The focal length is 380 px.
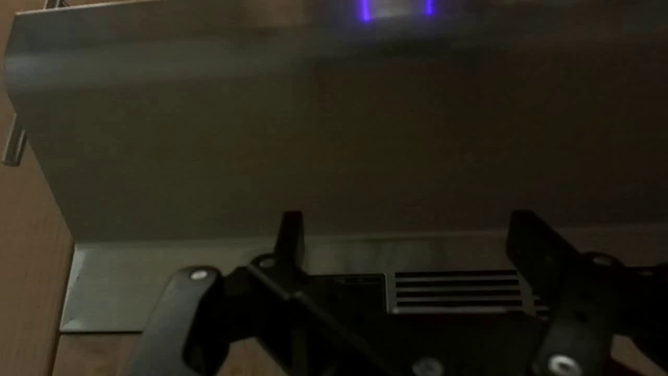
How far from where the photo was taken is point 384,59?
0.573ft

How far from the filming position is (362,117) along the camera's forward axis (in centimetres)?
19.9

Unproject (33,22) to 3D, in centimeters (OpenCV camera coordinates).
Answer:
(-15.0, -8.2, 19.0)

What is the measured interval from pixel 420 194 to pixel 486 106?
0.236 feet

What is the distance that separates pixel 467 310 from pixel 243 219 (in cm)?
16.5

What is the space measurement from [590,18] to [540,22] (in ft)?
0.067

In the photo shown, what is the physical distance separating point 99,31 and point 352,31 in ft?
0.402

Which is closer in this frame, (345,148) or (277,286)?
(277,286)

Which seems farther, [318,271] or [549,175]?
[318,271]

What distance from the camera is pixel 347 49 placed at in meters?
0.174

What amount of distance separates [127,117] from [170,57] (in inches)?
1.74

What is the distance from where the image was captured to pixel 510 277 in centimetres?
26.0

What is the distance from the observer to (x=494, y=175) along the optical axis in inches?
9.07

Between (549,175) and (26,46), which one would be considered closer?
(26,46)

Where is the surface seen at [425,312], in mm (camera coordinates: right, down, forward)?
(60, 83, 258)

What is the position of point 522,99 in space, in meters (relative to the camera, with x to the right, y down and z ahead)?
(0.092, -0.044, 0.189)

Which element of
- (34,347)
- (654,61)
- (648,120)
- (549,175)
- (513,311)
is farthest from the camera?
(34,347)

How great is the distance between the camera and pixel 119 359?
27.6 cm

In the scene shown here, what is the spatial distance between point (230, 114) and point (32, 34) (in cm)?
10.2

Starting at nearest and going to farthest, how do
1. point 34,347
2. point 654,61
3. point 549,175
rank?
point 654,61 → point 549,175 → point 34,347

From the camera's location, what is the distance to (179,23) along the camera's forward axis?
0.595 ft

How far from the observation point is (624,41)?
0.165 meters

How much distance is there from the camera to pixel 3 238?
32.1 cm
